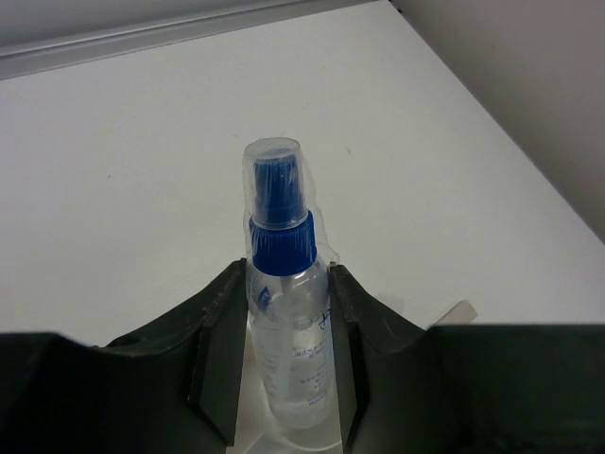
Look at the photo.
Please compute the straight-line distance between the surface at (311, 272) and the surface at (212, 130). 0.306 meters.
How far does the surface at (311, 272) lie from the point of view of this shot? 0.130 meters.
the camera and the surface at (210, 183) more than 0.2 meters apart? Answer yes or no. Yes.
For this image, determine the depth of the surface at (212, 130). 0.393 meters.
